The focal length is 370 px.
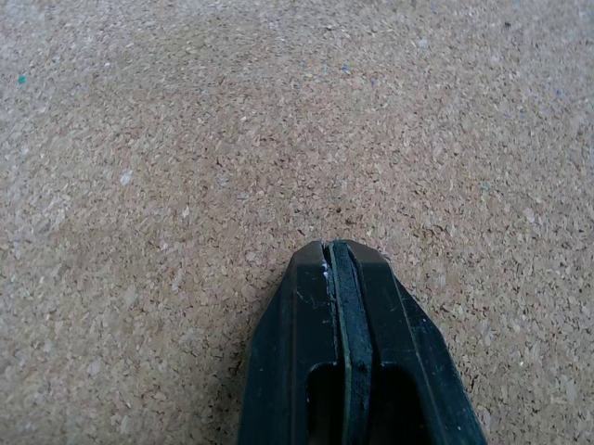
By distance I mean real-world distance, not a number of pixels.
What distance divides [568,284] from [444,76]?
8.2cm

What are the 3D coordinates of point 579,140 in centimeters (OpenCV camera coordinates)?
(9.5, -2.8, 12.1)

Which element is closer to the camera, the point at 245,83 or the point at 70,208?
the point at 70,208

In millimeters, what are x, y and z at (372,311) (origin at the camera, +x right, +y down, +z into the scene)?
(14, 16, 66)

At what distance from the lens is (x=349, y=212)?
111 mm

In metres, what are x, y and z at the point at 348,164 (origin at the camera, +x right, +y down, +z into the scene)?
(0.017, -0.019, 0.118)

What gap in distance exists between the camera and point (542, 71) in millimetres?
134

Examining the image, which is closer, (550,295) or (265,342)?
(265,342)

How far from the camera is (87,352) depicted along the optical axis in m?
0.094

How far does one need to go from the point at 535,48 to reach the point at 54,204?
181 millimetres

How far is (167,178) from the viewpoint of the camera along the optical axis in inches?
4.56

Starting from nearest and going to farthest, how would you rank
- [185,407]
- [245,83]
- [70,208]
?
1. [185,407]
2. [70,208]
3. [245,83]

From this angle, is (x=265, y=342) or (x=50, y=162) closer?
(x=265, y=342)

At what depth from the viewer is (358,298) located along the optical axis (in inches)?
2.76

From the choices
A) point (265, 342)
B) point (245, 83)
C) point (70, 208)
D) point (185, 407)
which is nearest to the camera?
point (265, 342)

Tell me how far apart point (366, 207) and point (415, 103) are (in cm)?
4.6

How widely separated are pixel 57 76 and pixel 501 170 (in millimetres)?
161

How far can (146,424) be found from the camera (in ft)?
0.285

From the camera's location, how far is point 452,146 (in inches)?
4.76

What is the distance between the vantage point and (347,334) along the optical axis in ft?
0.206

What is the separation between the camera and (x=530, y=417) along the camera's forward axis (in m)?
0.087

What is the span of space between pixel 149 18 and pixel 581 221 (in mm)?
173

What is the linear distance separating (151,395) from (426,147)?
0.356 ft
